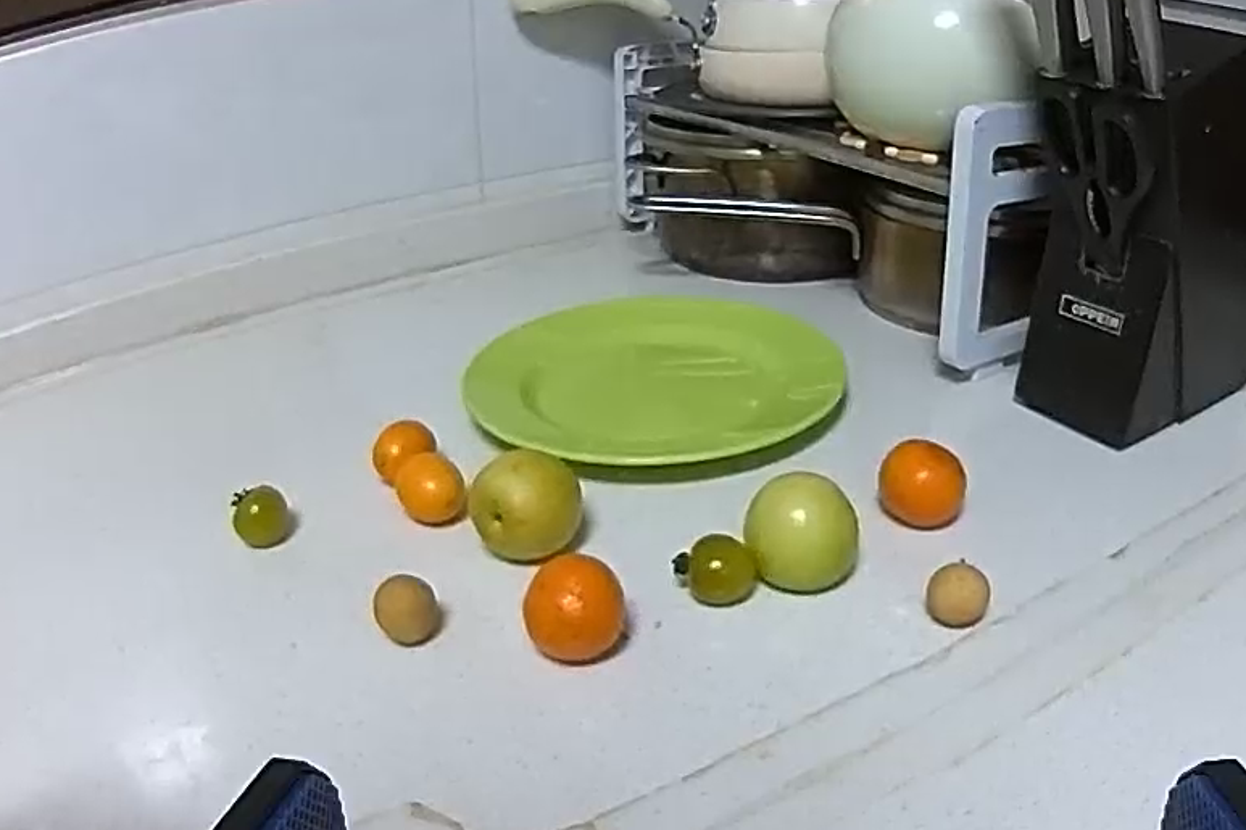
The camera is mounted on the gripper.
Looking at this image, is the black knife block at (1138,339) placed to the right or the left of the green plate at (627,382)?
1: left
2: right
2: right
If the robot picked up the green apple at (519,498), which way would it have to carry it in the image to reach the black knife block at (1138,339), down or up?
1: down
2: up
2: up
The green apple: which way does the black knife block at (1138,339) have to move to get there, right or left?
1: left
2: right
1: left
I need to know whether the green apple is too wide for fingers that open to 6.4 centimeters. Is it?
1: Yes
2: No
2: No
